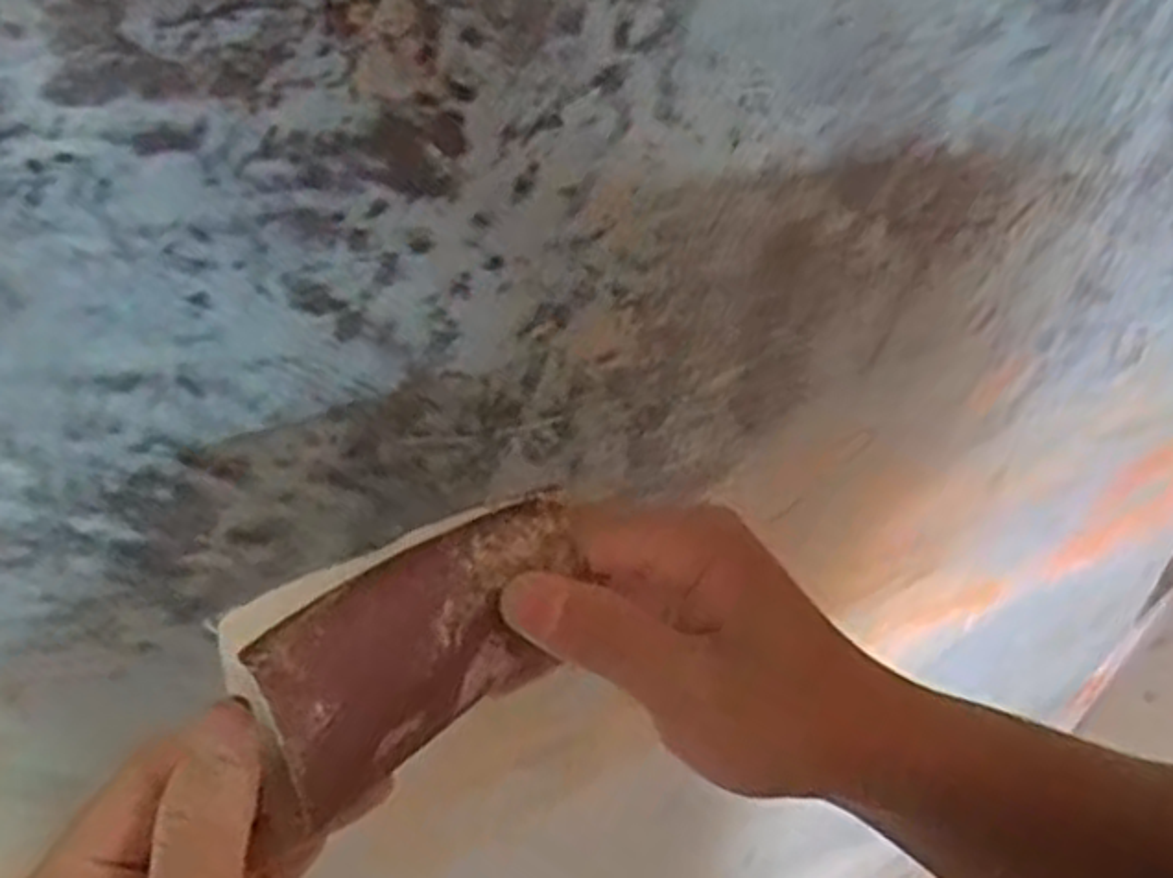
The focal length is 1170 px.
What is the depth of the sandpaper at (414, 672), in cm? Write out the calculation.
Opposite edges: (228, 692), (568, 523)
Actual span ≈ 10.3 cm
Apparent span = √((568 - 228)² + (692 - 523)²) = 380 px
Depth = focal length · actual span / apparent span = 1170 · 10.3 / 380 = 31.7 cm
